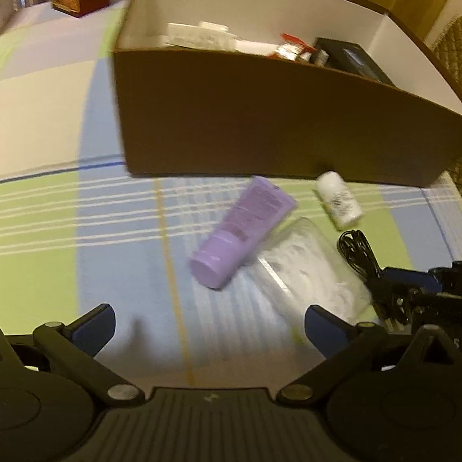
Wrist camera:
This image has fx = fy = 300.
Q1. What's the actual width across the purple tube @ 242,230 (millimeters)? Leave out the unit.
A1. 31

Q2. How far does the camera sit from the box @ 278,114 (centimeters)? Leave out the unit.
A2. 18.6

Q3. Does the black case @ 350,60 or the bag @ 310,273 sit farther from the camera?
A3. black case

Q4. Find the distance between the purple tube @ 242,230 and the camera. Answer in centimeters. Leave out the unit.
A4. 20.6

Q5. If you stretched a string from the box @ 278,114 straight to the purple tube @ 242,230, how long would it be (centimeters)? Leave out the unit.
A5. 8.4

